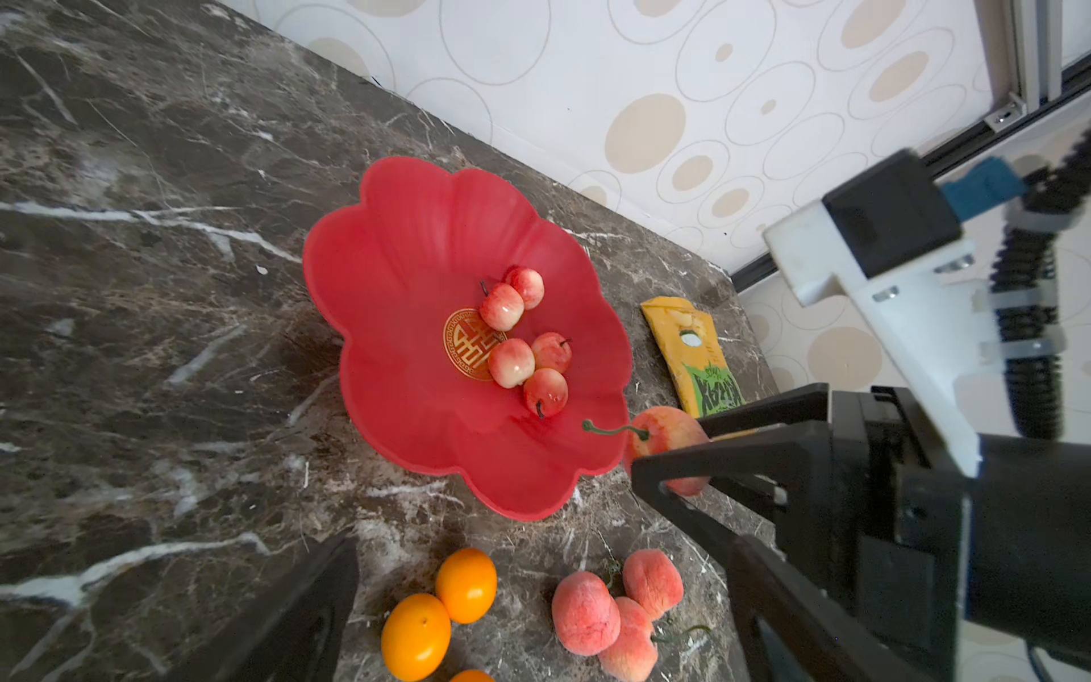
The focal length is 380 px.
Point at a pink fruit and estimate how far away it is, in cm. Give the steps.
Location: (585, 607)
Edges: (556, 631), (611, 597)
Size in the image = sqrt((611 - 556)**2 + (631 - 597)**2) = 65 px
True size ~ 3.8 cm
Distance from the camera = focal length * true size / size in the image = 380 * 3.8 / 65 = 22.2 cm
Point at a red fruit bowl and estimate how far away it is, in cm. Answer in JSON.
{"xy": [399, 254], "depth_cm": 27.7}
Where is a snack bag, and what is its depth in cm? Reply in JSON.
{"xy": [683, 328], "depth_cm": 49.8}
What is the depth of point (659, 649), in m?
0.29
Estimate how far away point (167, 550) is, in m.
0.16
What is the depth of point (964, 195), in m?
0.12
